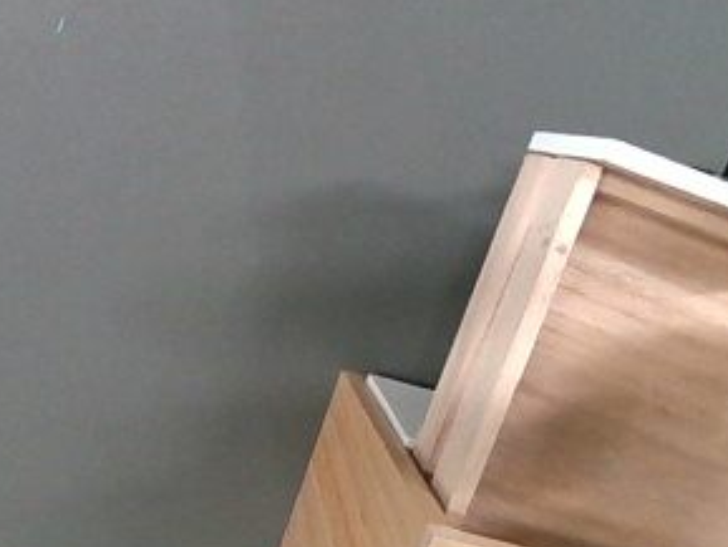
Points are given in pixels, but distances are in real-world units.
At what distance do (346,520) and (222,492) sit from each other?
12.6 cm

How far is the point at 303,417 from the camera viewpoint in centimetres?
58.8

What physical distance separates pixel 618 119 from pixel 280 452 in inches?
10.83

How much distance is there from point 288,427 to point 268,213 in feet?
0.429

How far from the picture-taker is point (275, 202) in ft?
1.827

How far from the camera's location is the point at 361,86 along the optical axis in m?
0.552

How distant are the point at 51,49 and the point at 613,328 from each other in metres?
0.323

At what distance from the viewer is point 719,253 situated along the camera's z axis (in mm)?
479

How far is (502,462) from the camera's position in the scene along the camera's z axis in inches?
18.93

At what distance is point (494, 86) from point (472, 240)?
0.088 metres

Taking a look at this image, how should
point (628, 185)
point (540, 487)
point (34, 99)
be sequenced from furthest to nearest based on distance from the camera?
point (34, 99) → point (540, 487) → point (628, 185)

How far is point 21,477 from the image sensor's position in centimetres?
56.4

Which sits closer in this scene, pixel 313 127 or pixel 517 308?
pixel 517 308

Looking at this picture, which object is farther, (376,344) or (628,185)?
(376,344)

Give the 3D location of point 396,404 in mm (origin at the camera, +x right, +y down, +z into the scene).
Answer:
(16, 71, 536)

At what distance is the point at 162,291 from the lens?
556mm

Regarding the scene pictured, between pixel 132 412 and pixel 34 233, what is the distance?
121 mm

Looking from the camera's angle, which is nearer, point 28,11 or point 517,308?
point 517,308

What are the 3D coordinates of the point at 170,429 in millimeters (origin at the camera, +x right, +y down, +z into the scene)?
(-116, 94, 575)

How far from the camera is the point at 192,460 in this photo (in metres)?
0.582

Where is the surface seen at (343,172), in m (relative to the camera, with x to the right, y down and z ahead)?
(-0.013, -0.057, 0.560)

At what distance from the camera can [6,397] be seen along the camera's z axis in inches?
21.74

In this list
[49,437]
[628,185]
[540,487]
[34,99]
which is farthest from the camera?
[49,437]
